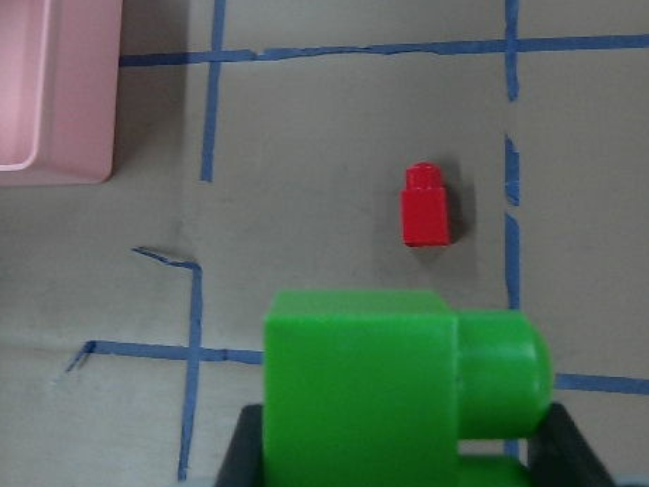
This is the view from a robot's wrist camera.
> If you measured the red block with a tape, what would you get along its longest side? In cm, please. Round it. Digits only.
6
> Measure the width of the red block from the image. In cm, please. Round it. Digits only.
3
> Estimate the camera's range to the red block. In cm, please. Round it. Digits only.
45
